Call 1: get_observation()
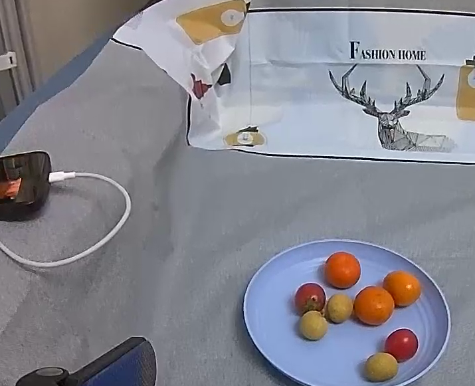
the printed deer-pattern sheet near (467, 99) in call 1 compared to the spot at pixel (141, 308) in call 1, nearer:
The spot at pixel (141, 308) in call 1
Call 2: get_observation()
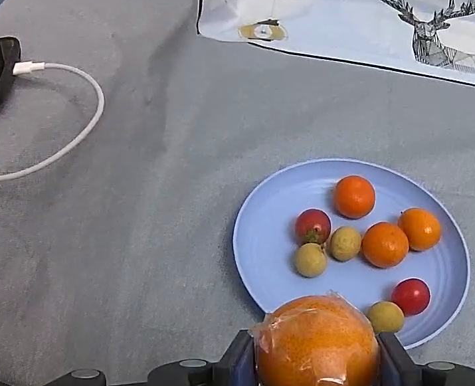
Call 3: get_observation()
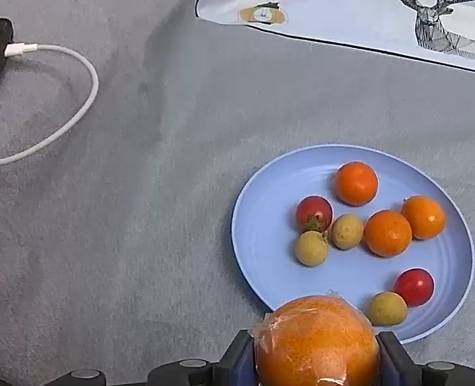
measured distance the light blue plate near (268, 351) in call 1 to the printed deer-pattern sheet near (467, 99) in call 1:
0.585 m
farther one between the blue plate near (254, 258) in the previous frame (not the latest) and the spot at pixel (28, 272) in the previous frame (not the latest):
The blue plate near (254, 258) in the previous frame (not the latest)
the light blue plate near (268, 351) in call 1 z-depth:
0.430 m
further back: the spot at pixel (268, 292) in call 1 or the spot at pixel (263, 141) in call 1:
The spot at pixel (263, 141) in call 1
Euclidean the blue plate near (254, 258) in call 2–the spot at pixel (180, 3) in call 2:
0.291 m
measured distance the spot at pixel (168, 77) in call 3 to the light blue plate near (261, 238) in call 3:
0.206 m
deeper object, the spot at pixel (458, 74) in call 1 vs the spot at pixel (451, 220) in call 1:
The spot at pixel (458, 74) in call 1
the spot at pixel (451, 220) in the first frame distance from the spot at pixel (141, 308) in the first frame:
0.388 m
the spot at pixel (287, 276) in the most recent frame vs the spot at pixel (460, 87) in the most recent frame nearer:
The spot at pixel (287, 276) in the most recent frame
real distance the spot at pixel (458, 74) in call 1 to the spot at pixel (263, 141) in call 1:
0.349 m
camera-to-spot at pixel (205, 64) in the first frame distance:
0.744 m
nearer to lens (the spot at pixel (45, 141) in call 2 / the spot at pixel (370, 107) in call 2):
The spot at pixel (45, 141) in call 2
